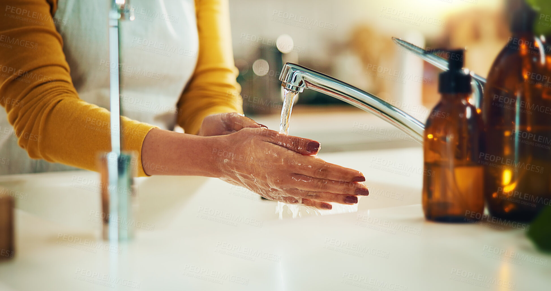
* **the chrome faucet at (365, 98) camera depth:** 65 cm
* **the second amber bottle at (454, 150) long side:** 19 cm
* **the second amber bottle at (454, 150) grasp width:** 6 cm
